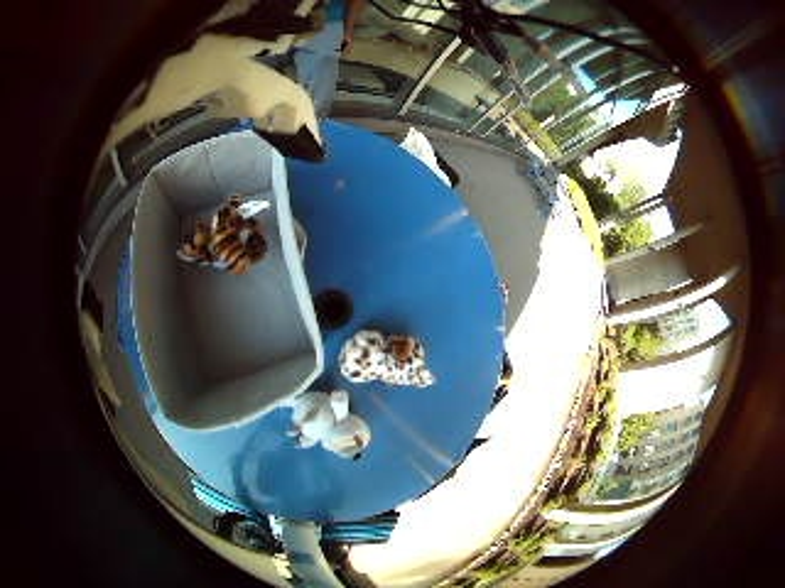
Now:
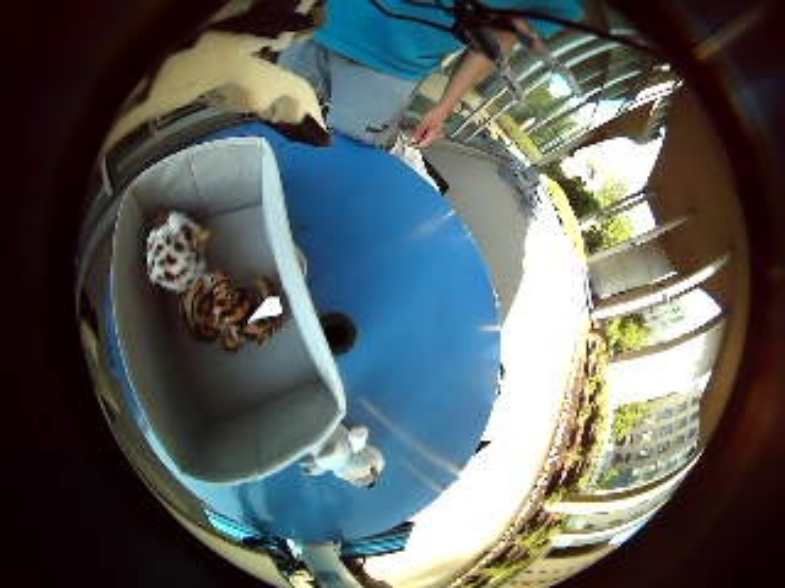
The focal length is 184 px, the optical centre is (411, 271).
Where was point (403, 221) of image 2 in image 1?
[410, 213]
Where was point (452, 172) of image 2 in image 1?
[472, 169]
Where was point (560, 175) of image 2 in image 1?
[580, 174]
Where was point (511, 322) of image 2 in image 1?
[524, 322]
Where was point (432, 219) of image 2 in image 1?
[442, 213]
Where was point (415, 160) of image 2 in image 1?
[427, 154]
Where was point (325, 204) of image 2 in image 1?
[333, 195]
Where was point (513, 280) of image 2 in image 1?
[528, 280]
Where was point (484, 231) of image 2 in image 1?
[500, 229]
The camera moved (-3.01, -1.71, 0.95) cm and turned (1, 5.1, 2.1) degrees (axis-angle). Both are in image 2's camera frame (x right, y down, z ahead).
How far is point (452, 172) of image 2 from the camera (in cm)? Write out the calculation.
Match in image 1: (472, 169)
Lens distortion: too large to triangulate
Depth by eye ~ 237.9 cm
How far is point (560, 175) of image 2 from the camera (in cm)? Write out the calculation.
Match in image 1: (580, 174)
Lens distortion: too large to triangulate
Depth by eye ~ 582.0 cm
